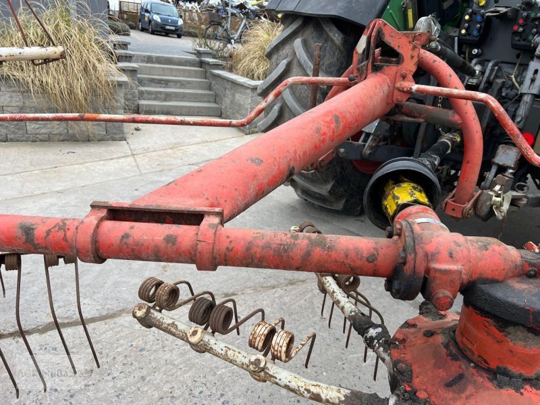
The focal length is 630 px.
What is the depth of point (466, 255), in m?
1.954
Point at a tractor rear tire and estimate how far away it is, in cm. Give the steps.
Location: (298, 97)
Edges: (300, 16), (331, 209)
Apparent size = √((331 − 300)² + (209 − 16)²) = 195 px
True size ≈ 128.2 cm
Distance = focal length × true size / apparent size = 630 × 128.2 / 195 = 414.2 cm
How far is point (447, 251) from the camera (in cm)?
193.8
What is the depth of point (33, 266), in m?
3.805
